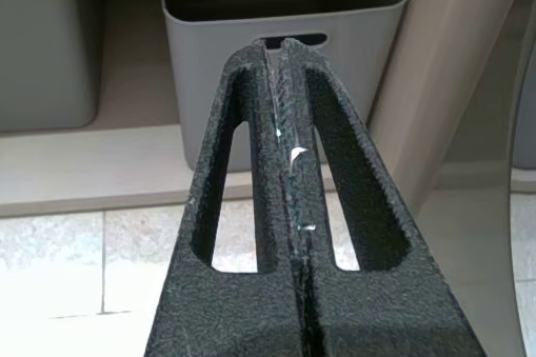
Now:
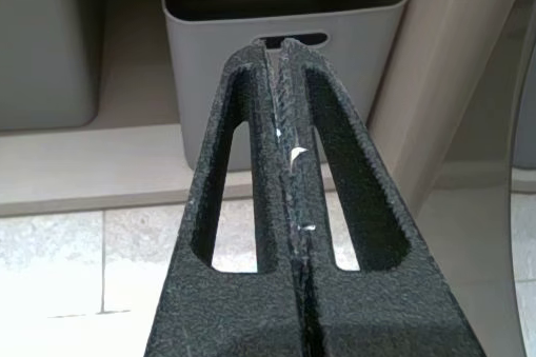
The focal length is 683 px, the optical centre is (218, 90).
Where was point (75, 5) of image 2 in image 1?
[75, 6]
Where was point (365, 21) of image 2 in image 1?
[365, 21]
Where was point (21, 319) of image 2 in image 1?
[21, 320]
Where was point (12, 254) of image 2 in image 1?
[12, 255]
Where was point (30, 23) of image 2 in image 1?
[30, 24]
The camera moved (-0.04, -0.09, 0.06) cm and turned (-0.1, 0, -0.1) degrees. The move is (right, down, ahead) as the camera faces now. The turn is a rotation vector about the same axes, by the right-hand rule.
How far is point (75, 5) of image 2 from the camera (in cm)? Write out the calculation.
Same point in image 1: (75, 6)
Lens distortion: small
Corrected for the turn = (75, 6) rotated by (0.1, 0, 0.1) degrees = (75, 5)
Disparity in x = 75 - 75 = 0 px, too small to triangulate
Estimated depth ≈ 77.3 cm
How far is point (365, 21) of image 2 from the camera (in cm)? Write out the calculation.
Same point in image 1: (365, 21)
Lens distortion: small
Corrected for the turn = (365, 21) rotated by (0.1, 0, 0.1) degrees = (365, 20)
Disparity in y = 20 - 21 = -1 px, too small to triangulate
Estimated depth ≈ 67.1 cm
